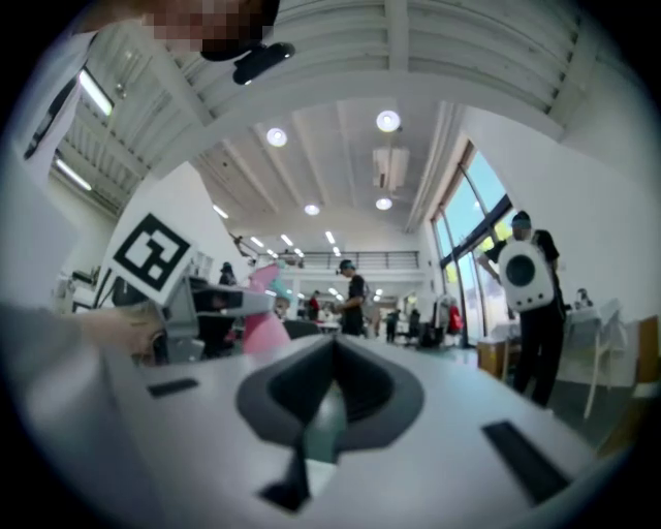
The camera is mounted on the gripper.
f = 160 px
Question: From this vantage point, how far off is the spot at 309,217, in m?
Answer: about 6.887 m

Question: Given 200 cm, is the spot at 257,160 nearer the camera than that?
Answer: no

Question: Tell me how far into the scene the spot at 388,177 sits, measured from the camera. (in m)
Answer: about 4.360 m

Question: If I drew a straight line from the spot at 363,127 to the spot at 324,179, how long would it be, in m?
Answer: about 2.424 m

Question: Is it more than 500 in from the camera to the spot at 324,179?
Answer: no

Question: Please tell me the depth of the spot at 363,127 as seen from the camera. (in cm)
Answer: about 358.2 cm

